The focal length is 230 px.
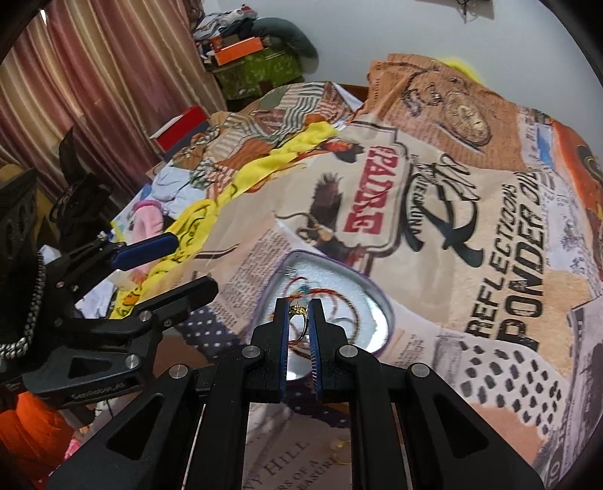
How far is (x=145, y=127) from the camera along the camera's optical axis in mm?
1211

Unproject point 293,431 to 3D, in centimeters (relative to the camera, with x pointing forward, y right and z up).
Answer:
(11.9, 0.0, -12.0)

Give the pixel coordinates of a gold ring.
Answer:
(300,315)

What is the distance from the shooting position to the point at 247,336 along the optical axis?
0.623 ft

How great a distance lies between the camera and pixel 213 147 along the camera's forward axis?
716 mm

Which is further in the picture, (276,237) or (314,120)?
(314,120)

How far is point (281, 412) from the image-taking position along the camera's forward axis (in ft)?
0.477

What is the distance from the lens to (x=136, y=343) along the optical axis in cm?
8.6

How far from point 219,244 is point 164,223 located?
38.0cm

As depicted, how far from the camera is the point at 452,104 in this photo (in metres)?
0.326

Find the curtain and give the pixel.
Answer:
(94, 75)

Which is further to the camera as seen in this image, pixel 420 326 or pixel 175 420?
pixel 420 326

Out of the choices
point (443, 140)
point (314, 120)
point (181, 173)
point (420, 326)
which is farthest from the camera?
point (314, 120)

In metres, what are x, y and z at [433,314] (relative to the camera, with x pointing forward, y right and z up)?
(0.164, 0.117, -0.054)

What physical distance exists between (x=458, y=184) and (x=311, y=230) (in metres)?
0.200

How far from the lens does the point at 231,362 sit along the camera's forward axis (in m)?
0.072

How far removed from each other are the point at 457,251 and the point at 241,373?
203 mm

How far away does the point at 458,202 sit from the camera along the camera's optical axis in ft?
0.635

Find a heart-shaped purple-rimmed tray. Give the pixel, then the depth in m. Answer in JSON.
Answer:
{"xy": [381, 302], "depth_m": 0.156}

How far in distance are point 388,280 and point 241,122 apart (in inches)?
32.30
